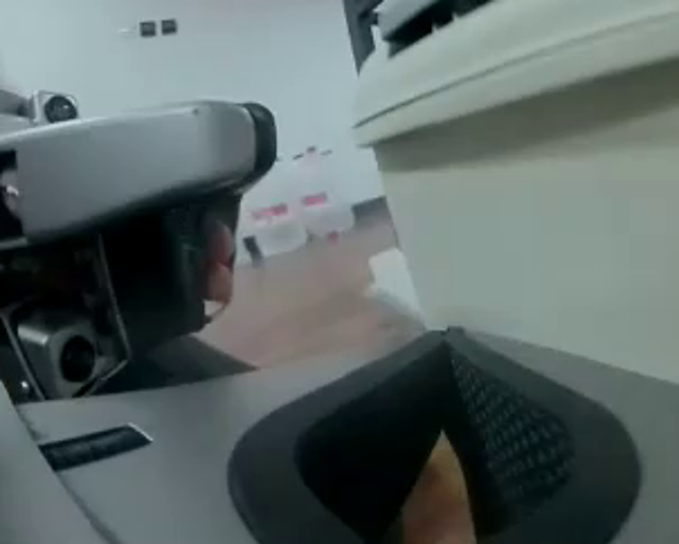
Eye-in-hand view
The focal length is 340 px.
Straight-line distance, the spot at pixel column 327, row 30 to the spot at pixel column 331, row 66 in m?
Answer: 0.28 m.
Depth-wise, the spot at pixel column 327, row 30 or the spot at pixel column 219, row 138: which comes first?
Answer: The spot at pixel column 219, row 138.
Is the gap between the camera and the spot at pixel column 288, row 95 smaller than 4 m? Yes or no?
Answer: Yes.
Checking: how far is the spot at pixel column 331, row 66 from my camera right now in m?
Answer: 2.14 m.
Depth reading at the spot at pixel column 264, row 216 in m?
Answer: 2.09 m.
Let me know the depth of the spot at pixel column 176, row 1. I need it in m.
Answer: 1.74 m.
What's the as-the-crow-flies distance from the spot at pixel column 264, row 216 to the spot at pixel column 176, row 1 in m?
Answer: 1.50 m.
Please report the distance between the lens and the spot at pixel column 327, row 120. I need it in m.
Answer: 2.20 m.
